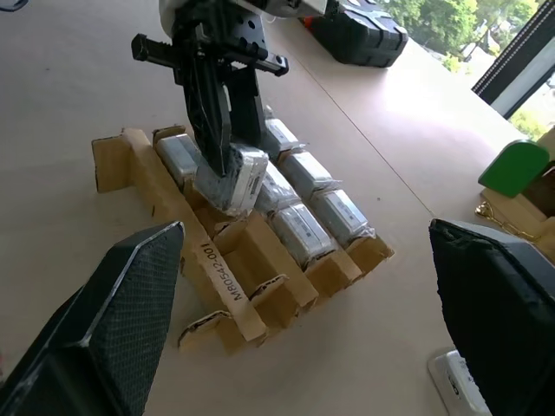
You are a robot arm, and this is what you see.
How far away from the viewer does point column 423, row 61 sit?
73.0 cm
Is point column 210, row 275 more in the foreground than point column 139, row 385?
nope
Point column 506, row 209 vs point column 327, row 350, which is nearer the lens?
point column 327, row 350
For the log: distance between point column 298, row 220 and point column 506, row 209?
30.0 cm
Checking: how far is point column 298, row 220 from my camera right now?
25.2 cm
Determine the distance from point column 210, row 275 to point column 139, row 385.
14.4 cm
